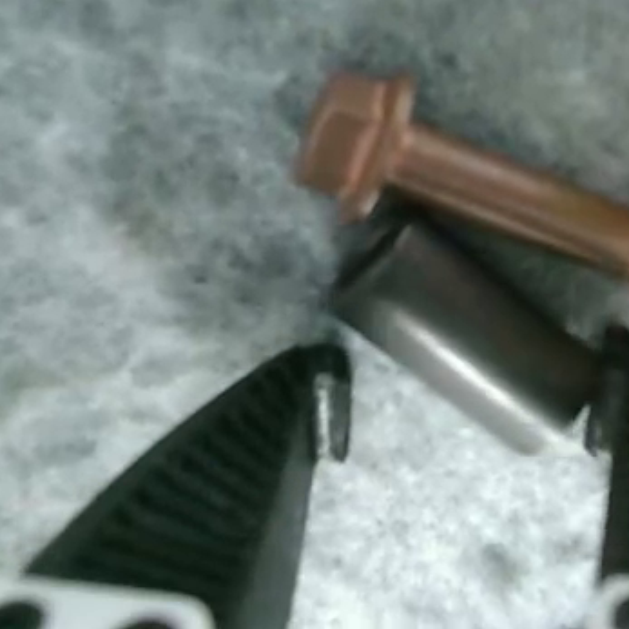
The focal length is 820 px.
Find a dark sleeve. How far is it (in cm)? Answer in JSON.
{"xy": [463, 338], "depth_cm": 9.6}
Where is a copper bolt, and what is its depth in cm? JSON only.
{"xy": [544, 211], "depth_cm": 9.5}
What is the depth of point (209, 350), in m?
0.11
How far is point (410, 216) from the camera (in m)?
0.10
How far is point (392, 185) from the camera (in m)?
0.09
